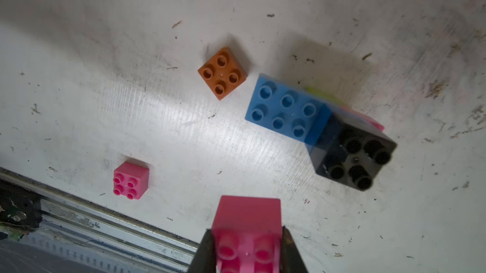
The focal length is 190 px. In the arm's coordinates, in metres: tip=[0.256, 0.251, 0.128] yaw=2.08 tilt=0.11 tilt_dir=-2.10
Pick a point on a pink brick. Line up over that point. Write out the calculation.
Pink brick: pixel (247, 214)
Where the gripper would land: (249, 241)
Gap right in the image ≈ -0.001 m
Gap up in the image ≈ 0.015 m
Image right, in the arm's axes = (cos(yaw), sin(yaw)) = (cos(2.08), sin(2.08)) = (-0.487, 0.873)
Image up, in the arm's axes = (-sin(yaw), cos(yaw)) = (-0.873, -0.487)
Move = gap right × image right + gap up × image up = -0.001 × (-0.487, 0.873) + 0.015 × (-0.873, -0.487) = (-0.013, -0.008) m
New position = tip + move = (0.256, 0.251) + (-0.013, -0.008) = (0.243, 0.243) m
Distance to move = √((-0.013)² + (-0.008)²) = 0.015 m
Lined up already (within 0.02 m)? 0.015 < 0.02, so yes
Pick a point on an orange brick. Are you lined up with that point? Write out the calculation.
Orange brick: pixel (222, 73)
Where the gripper would land: (249, 241)
Gap right in the image ≈ -0.030 m
Gap up in the image ≈ 0.068 m
Image right, in the arm's axes = (cos(yaw), sin(yaw)) = (cos(2.08), sin(2.08)) = (-0.487, 0.873)
Image up, in the arm's axes = (-sin(yaw), cos(yaw)) = (-0.873, -0.487)
Move = gap right × image right + gap up × image up = -0.030 × (-0.487, 0.873) + 0.068 × (-0.873, -0.487) = (-0.045, -0.059) m
New position = tip + move = (0.256, 0.251) + (-0.045, -0.059) = (0.211, 0.192) m
Distance to move = √((-0.045)² + (-0.059)²) = 0.074 m
Lined up (within 0.02 m)? 0.074 ≥ 0.02, so no
